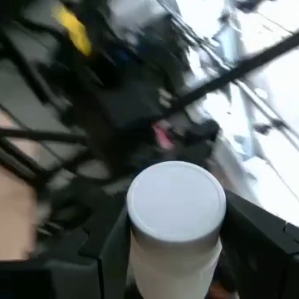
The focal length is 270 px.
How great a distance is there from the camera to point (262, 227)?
0.071 m

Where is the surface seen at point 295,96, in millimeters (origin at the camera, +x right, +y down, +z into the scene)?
(1813, -652, 3337)

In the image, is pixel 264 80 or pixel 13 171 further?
pixel 264 80

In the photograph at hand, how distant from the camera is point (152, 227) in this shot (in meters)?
0.088

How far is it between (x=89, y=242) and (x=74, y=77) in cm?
27.0

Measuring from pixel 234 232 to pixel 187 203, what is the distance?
0.018 metres

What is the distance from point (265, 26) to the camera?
3.310 m

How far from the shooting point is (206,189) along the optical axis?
0.319ft

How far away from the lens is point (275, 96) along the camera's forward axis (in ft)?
12.008

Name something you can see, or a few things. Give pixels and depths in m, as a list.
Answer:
- round white cap [176, 224]: 0.088 m

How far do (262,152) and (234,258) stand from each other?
13.479ft

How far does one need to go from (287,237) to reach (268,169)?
4042 millimetres

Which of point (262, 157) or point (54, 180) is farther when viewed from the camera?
point (262, 157)

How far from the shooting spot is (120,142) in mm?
245

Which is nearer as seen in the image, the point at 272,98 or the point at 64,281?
the point at 64,281

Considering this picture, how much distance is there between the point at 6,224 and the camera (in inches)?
21.62

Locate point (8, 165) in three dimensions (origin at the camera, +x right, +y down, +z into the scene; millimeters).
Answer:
(-342, 39, 641)

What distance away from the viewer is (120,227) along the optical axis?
0.078 metres
